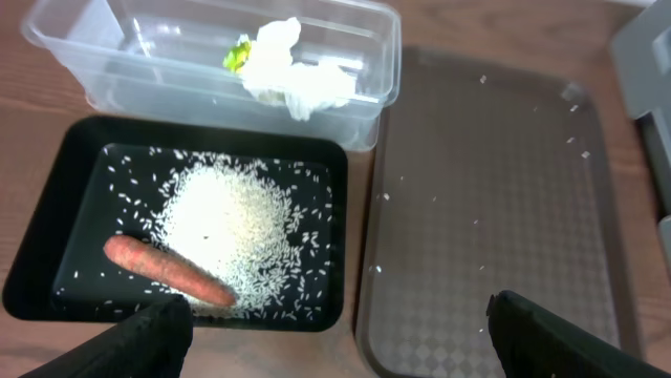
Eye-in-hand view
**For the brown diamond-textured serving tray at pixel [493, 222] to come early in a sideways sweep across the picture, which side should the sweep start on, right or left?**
right

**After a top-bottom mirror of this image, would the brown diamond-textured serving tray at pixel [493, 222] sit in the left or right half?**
right

